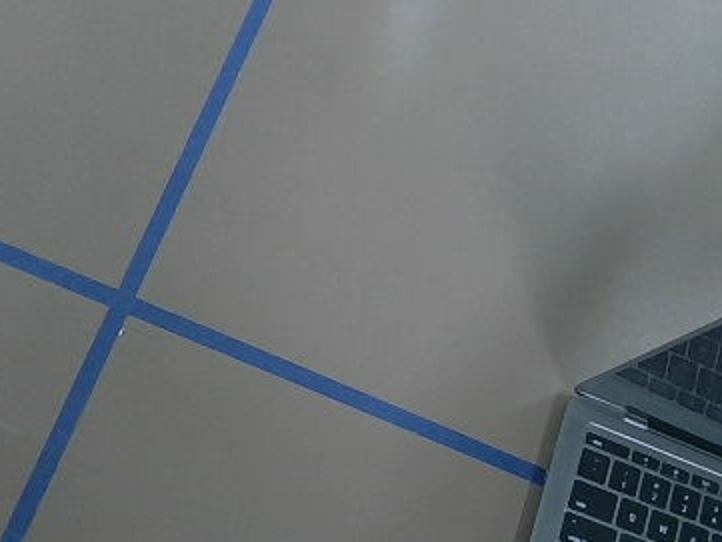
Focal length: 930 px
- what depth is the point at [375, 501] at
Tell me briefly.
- Somewhere near 481 mm.
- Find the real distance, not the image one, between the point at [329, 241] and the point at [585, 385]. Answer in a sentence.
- It comes to 162 mm.
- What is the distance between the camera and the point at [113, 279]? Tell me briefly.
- About 485 mm from the camera.
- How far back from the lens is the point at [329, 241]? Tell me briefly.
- Around 519 mm.
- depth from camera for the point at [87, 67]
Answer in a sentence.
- It's about 517 mm away.
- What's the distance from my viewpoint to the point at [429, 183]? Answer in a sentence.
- I'd say 544 mm.
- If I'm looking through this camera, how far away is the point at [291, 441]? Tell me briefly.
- Looks like 480 mm.
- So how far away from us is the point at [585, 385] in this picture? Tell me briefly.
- Close to 509 mm.
